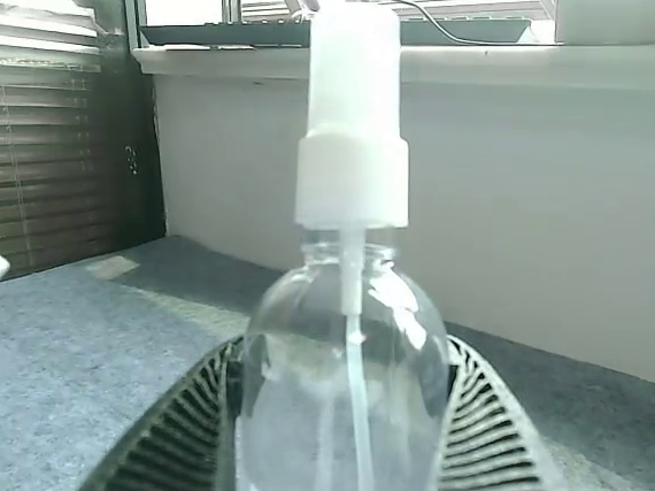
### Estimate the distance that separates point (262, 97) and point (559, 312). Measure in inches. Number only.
16.5

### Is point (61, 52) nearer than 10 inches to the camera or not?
no

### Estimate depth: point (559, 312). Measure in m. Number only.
0.477

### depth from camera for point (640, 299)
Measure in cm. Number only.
43.0

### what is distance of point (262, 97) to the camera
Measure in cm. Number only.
64.4

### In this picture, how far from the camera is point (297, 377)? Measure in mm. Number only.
102

